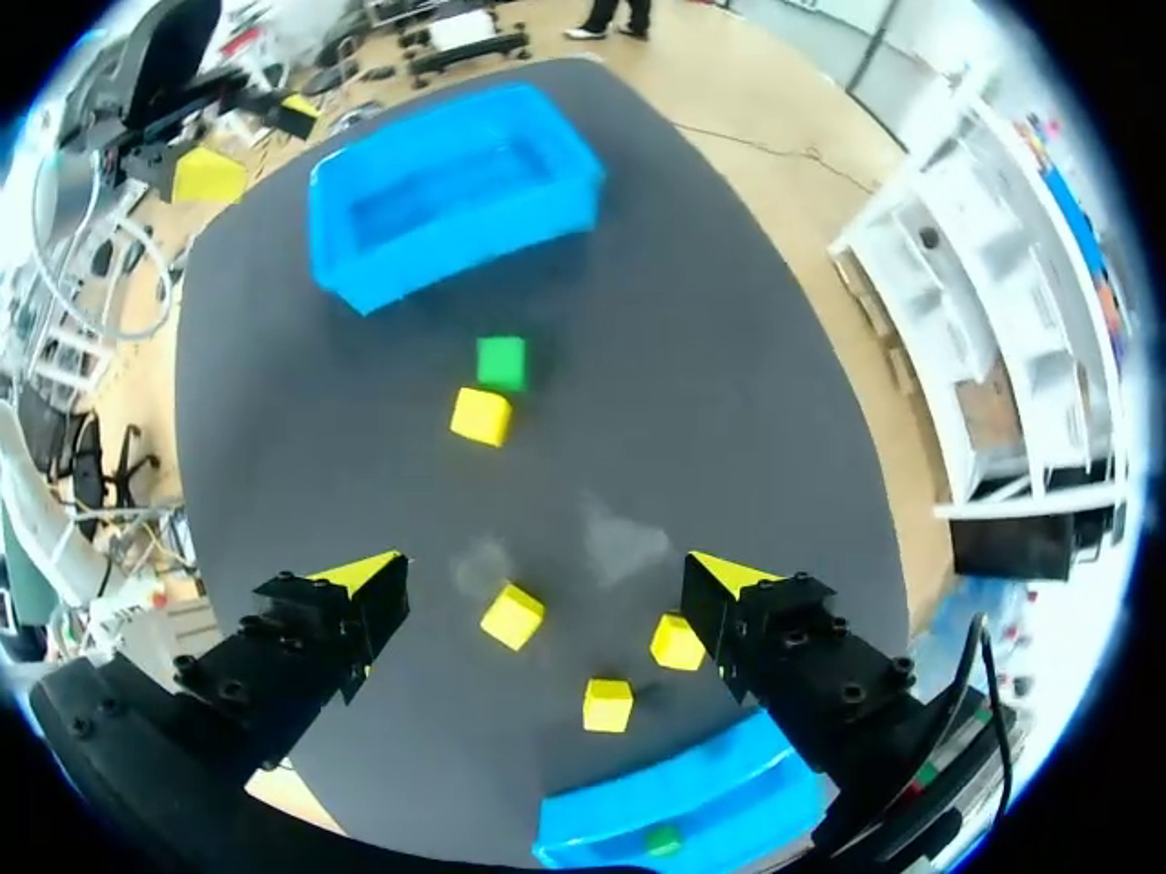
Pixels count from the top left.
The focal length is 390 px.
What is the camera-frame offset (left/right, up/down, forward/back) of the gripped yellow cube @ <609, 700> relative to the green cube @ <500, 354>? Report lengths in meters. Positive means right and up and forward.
[+0.073, -0.233, -0.045]
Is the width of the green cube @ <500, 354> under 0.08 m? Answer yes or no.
yes
